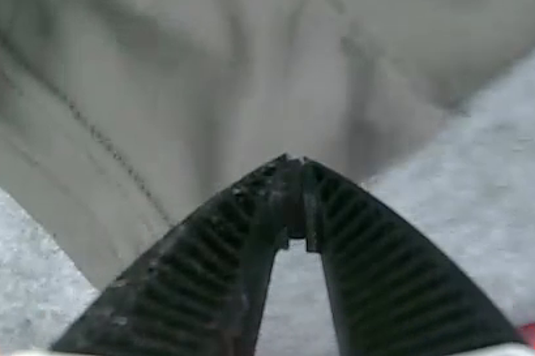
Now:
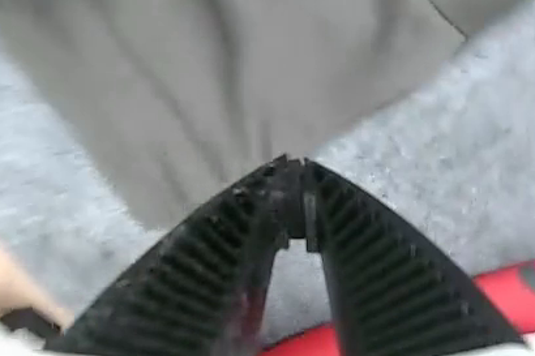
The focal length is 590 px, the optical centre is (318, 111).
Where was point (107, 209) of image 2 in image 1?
[86, 292]
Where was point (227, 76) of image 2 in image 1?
[195, 151]
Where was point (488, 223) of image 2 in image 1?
[495, 282]
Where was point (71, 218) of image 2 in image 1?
[49, 302]
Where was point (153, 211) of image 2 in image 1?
hidden
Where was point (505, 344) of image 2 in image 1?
on the gripper
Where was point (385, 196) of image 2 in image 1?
hidden
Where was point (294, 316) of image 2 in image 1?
out of view
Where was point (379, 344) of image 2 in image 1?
on the gripper
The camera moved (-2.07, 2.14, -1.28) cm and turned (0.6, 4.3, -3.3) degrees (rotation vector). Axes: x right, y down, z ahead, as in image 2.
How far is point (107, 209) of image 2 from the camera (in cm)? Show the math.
Same point in image 1: (86, 292)
Lens distortion: small
Without the rotation = (86, 292) rotated by (-0.6, -4.3, 3.3) degrees = (22, 290)
Parallax in x = 22 - 107 = -85 px
Pixels from centre = 22 - 318 = -296 px
Depth = (focal length × move right - pixels from centre × move ahead) / parallax = (590 × (-2.07) - (-296) × (-1.28)) / (-85) = (-1221.3 - 378.88) / (-85) = -1600.18 / (-85) = 18.8 cm
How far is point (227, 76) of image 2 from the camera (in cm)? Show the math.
Same point in image 1: (195, 151)
Lens distortion: small
Without the rotation = (195, 151) rotated by (-0.6, -4.3, 3.3) degrees = (146, 149)
Parallax in x = 146 - 227 = -81 px
Pixels from centre = 146 - 318 = -172 px
Depth = (focal length × move right - pixels from centre × move ahead) / parallax = (590 × (-2.07) - (-172) × (-1.28)) / (-81) = (-1221.3 - 220.16) / (-81) = -1441.46 / (-81) = 17.8 cm
